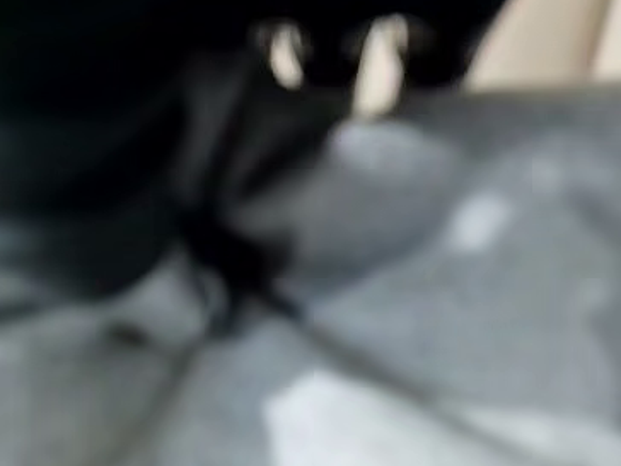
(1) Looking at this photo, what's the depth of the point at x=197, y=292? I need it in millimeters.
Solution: approx. 92 millimeters
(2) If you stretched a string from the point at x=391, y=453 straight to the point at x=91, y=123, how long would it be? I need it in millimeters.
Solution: approx. 60 millimeters
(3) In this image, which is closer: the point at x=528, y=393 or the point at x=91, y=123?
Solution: the point at x=91, y=123
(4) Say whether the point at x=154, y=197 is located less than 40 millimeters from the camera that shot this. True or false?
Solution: false
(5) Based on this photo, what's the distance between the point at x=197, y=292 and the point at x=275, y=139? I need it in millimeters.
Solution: approx. 30 millimeters
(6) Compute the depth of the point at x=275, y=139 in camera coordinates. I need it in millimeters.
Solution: approx. 96 millimeters
